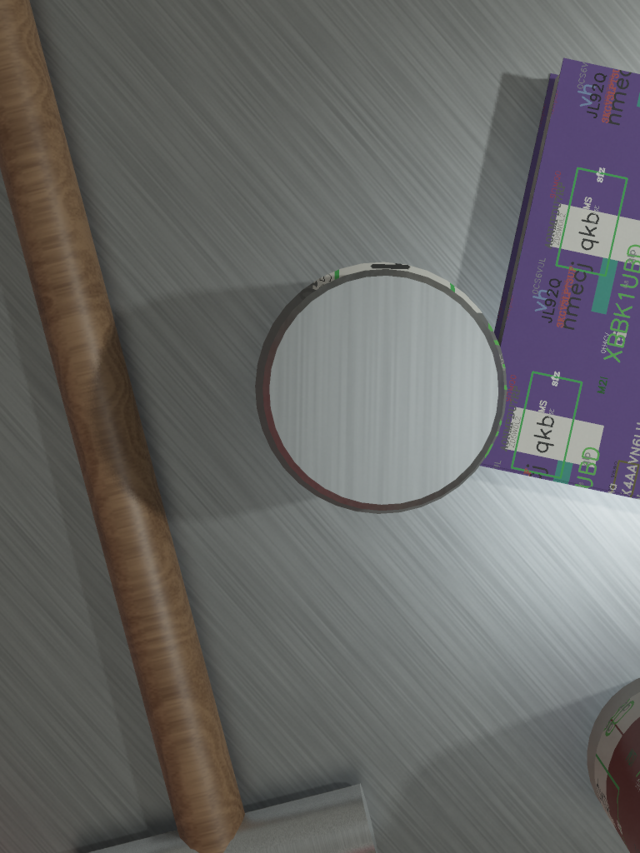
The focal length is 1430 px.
Taking 200 millimetres as the threshold, is the jar @ 381,387 beyond it from the camera?
Yes

Compare the depth of the surface at 75,710 and the surface at 342,423; which is closer to the camera?
surface at 342,423

If I'm looking through this camera, how far away is the surface at 521,583, in millimetres?
523

